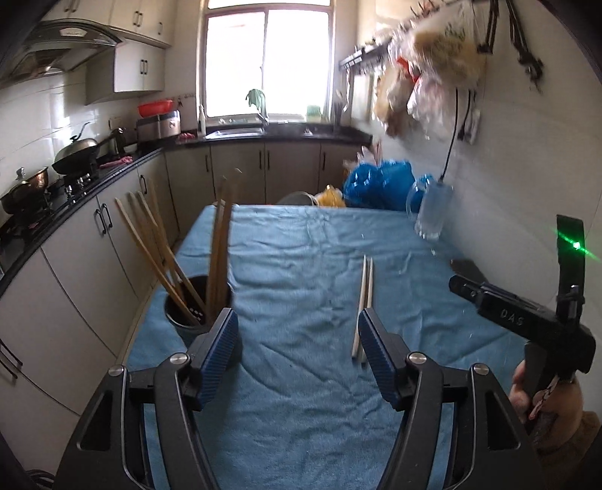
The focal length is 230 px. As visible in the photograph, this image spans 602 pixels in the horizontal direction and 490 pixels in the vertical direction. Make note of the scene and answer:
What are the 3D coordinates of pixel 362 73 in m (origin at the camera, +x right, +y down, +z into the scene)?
(0.462, -1.289, 1.260)

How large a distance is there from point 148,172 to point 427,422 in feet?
5.11

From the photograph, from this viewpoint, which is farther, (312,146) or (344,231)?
(312,146)

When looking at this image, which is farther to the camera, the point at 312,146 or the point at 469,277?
the point at 312,146

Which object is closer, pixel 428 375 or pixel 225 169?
pixel 428 375

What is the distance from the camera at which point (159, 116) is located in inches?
44.60

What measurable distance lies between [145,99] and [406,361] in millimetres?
2441

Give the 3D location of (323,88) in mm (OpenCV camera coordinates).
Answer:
(217, -1444, 1660)

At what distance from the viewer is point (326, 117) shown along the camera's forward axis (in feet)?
5.86

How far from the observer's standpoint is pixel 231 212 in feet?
0.81

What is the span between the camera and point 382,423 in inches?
8.16

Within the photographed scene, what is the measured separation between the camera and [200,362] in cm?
7.5

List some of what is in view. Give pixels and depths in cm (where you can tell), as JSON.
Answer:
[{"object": "dark round holder", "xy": [188, 305], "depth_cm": 25.1}, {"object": "table", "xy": [301, 241], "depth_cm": 51.1}, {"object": "glass mug", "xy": [433, 211]}]

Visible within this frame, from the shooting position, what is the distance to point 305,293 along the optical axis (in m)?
0.39

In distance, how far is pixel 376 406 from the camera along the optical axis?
0.23m

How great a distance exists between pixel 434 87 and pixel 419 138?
0.30 m

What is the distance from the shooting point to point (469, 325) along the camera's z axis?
1.073ft

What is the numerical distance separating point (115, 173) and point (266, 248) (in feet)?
3.25
